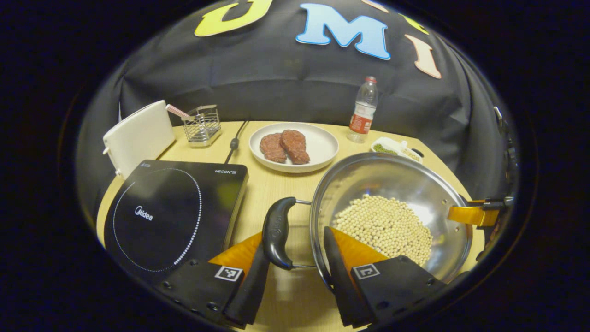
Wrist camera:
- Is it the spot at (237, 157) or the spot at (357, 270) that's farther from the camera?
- the spot at (237, 157)
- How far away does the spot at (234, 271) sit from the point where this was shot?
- around 6.3 cm
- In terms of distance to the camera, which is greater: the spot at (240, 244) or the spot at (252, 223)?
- the spot at (252, 223)
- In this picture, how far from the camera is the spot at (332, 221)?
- around 18.8 cm
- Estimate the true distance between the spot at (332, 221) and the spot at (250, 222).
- around 12.1 cm
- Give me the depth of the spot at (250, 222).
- around 20.1 cm
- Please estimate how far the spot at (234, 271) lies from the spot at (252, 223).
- around 14.2 cm
